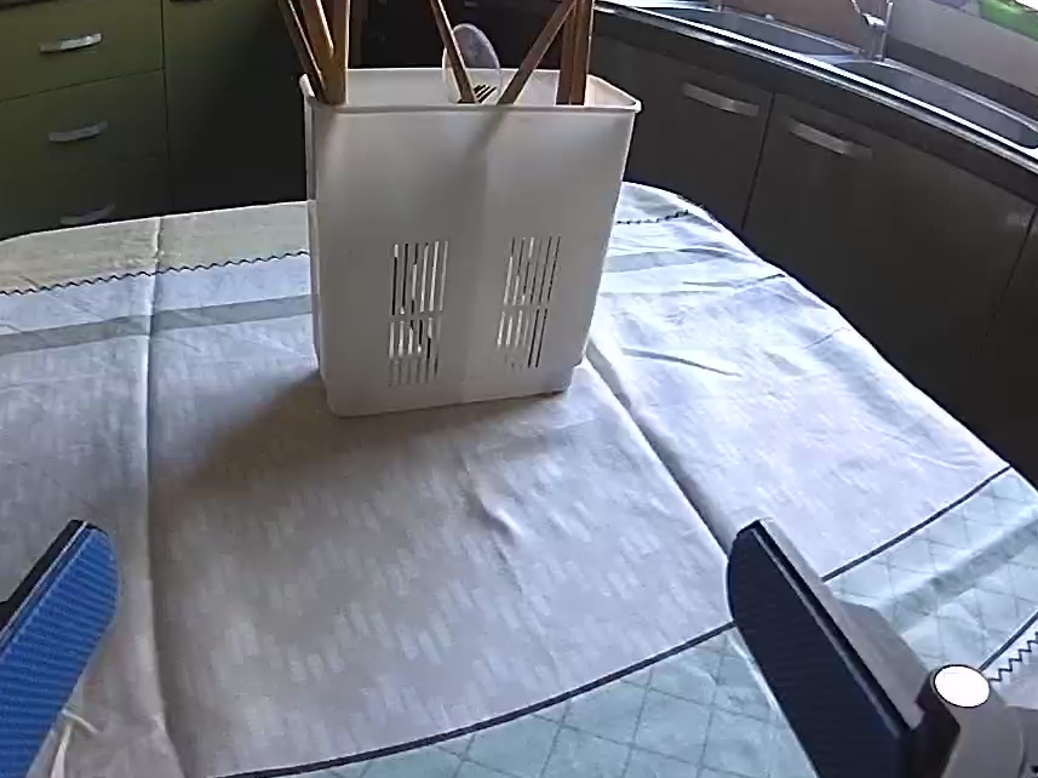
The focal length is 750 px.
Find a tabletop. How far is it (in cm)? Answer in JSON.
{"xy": [307, 561], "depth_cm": 29.0}
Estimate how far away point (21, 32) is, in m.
1.40
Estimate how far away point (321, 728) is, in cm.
22.7
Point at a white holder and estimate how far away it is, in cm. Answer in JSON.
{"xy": [472, 246], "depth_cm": 32.6}
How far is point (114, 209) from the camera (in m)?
1.77
